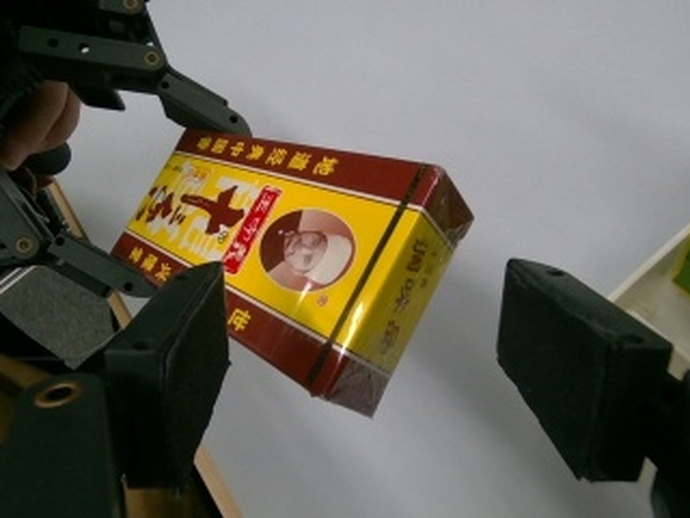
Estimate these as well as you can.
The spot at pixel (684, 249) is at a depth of 20.9 centimeters.
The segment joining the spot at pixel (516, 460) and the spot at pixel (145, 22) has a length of 24.7 centimeters.
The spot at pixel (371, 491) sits 23.5 centimeters from the camera.
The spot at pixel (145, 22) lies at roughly 16.9 centimeters from the camera.
